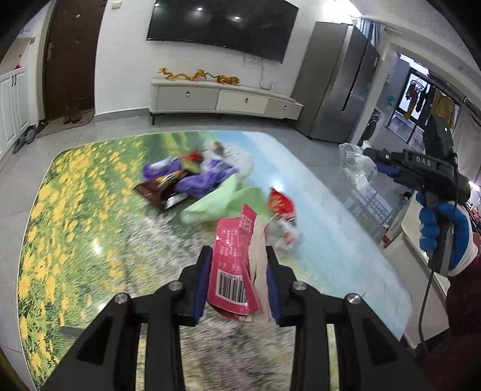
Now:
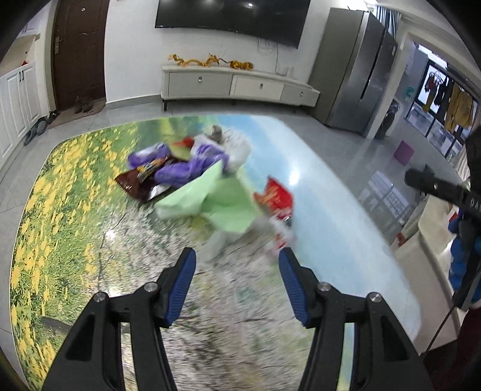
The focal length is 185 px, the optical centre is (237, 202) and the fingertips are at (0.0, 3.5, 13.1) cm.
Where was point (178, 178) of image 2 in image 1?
[195, 189]
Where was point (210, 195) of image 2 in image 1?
[232, 202]
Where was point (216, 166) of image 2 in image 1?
[232, 178]
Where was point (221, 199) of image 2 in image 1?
[240, 206]
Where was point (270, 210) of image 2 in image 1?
[277, 214]
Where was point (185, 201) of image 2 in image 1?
[212, 207]
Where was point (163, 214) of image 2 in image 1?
[189, 220]
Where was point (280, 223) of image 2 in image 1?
[288, 223]
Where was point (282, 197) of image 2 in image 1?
[286, 203]
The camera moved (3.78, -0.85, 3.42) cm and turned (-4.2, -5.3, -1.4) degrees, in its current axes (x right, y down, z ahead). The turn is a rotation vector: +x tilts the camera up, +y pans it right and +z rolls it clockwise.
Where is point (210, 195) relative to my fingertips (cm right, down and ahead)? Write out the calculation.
In image 1: (232, 202)
Lens distortion: small
Without the rotation = (232, 202) rotated by (4.2, 5.3, 1.4) degrees = (249, 188)
Disparity in x = 249 - 210 = 39 px
Pixels from centre = 249 - 237 = 12 px
Depth = (focal length * move right - pixels from centre * move ahead) / disparity = (185 * 3.78 - 12 * 3.42) / 39 = (699.3 - 41.04) / 39 = 658.26 / 39 = 16.9 cm
Right of the camera = (x - centre x) * depth / focal length = (210 - 237) * 16.9 / 185 = -2.5 cm
Down from the camera = (y - centre y) * depth / focal length = (195 - 202) * 16.9 / 185 = -0.6 cm
Offset = (right, down, depth) - fingertips = (-2.5, -0.6, 16.9) - (0.0, 3.5, 13.1) = (-2.5, -4.1, 3.8) cm
Between the fingers? no
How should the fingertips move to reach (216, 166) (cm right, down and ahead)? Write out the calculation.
In image 1: (232, 178)
Lens distortion: small
Without the rotation = (232, 178) rotated by (4.2, 5.3, 1.4) degrees = (250, 164)
Disparity in x = 250 - 216 = 34 px
Pixels from centre = 250 - 237 = 13 px
Depth = (focal length * move right - pixels from centre * move ahead) / disparity = (185 * 3.78 - 13 * 3.42) / 34 = (699.3 - 44.46) / 34 = 654.84 / 34 = 19.3 cm
Right of the camera ≈ -2.3 cm
Down from the camera ≈ -3.9 cm
Offset = (right, down, depth) - fingertips = (-2.3, -3.9, 19.3) - (0.0, 3.5, 13.1) = (-2.3, -7.4, 6.2) cm
Between the fingers? no
